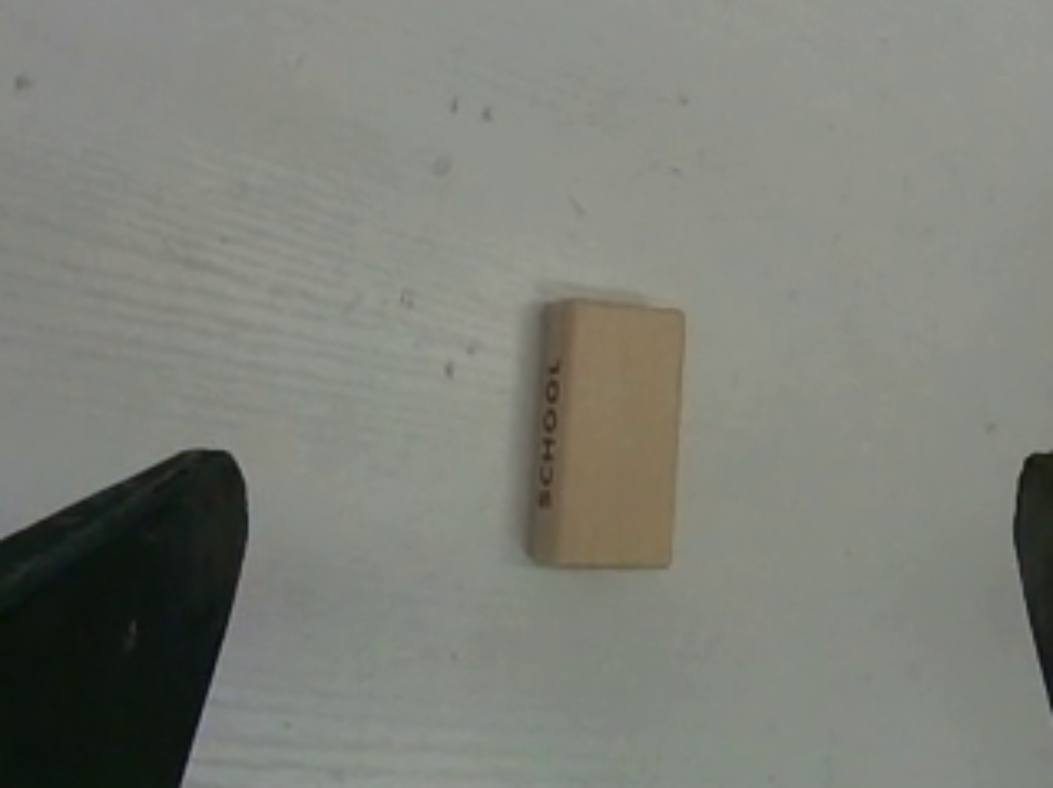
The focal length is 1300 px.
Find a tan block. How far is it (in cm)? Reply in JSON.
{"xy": [607, 432], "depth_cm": 28.9}
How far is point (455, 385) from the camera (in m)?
0.285
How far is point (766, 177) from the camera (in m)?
0.331
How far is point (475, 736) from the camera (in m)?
0.282
